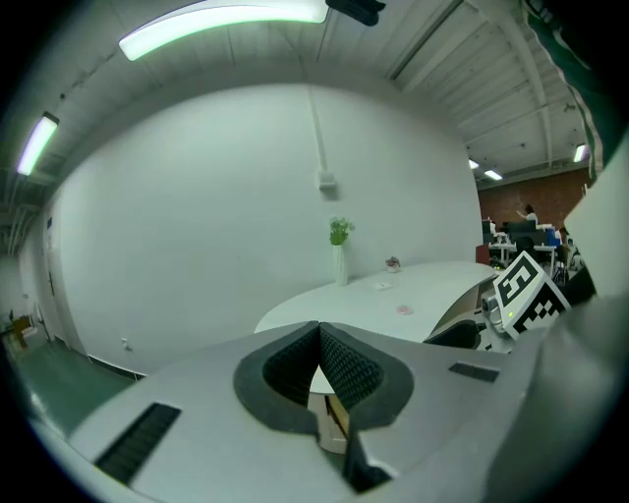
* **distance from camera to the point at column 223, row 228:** 71 cm
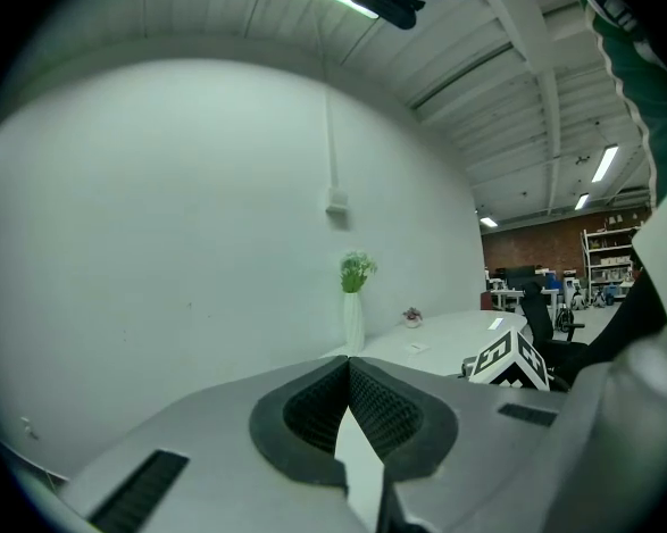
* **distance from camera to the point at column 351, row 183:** 75 cm
